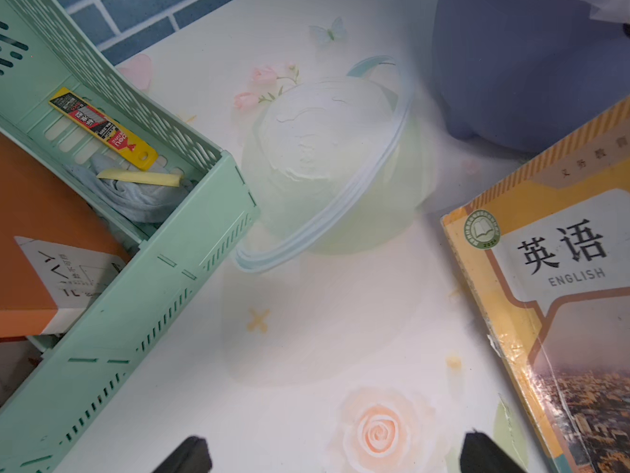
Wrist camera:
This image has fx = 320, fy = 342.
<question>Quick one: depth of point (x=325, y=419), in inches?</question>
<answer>10.0 in</answer>
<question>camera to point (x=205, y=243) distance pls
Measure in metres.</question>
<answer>0.266 m</answer>
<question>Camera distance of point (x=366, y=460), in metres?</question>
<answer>0.241 m</answer>
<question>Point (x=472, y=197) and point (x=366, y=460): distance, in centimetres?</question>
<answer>23.7 cm</answer>
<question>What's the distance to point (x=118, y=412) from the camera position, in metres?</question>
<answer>0.270 m</answer>
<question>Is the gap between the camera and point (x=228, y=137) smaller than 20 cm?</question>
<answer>No</answer>
